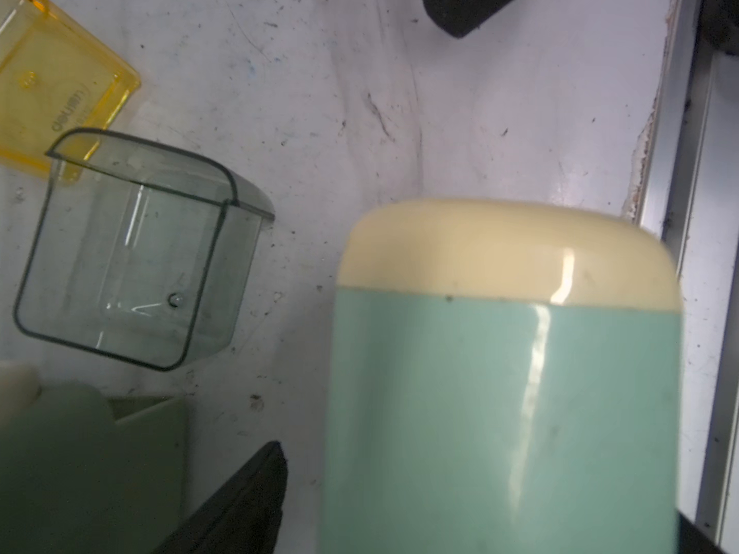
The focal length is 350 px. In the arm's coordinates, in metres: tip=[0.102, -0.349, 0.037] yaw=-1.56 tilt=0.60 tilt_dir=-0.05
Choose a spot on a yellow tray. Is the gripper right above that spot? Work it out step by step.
Yellow tray: pixel (17, 72)
Spot straight below the gripper: (419, 424)
Offset right in the image ≈ -0.112 m
Offset up in the image ≈ 0.099 m
Image right, in the arm's axes = (cos(yaw), sin(yaw)) = (cos(-1.56), sin(-1.56)) = (0.011, -1.000)
Image up, in the arm's axes = (-sin(yaw), cos(yaw)) = (1.000, 0.011)
Move = offset right × image right + offset up × image up = -0.112 × (0.011, -1.000) + 0.099 × (1.000, 0.011) = (0.098, 0.113) m
New position = tip + move = (0.102, -0.349) + (0.098, 0.113) = (0.200, -0.236) m
Distance to move = √(0.098² + 0.113²) = 0.150 m
Lined up (within 0.02 m)? 0.150 ≥ 0.02, so no
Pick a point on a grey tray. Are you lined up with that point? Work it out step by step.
Grey tray: pixel (134, 264)
Spot straight below the gripper: (419, 424)
Offset right in the image ≈ -0.099 m
Offset up in the image ≈ 0.052 m
Image right, in the arm's axes = (cos(yaw), sin(yaw)) = (cos(-1.56), sin(-1.56)) = (0.011, -1.000)
Image up, in the arm's axes = (-sin(yaw), cos(yaw)) = (1.000, 0.011)
Move = offset right × image right + offset up × image up = -0.099 × (0.011, -1.000) + 0.052 × (1.000, 0.011) = (0.051, 0.100) m
New position = tip + move = (0.102, -0.349) + (0.051, 0.100) = (0.153, -0.249) m
Distance to move = √(0.051² + 0.100²) = 0.112 m
Lined up (within 0.02 m)? 0.112 ≥ 0.02, so no
